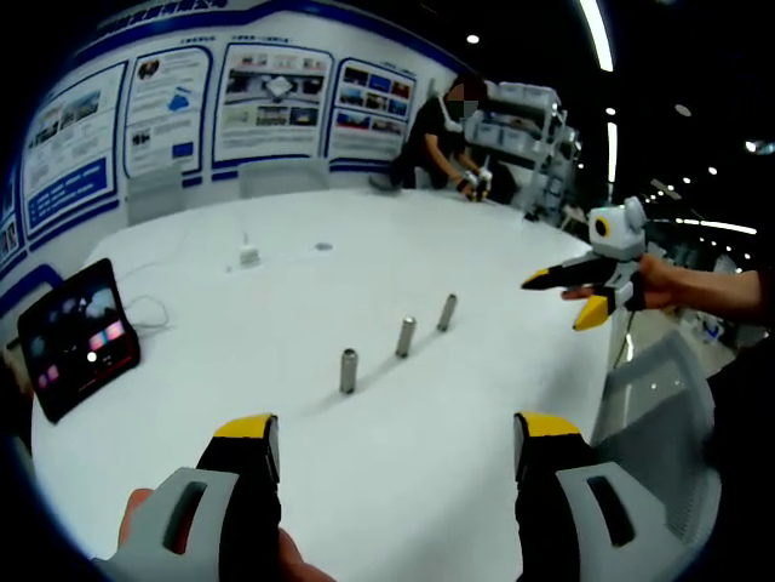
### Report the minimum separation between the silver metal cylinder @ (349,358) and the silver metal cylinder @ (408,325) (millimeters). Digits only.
73

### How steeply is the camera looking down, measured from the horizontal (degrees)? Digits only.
32

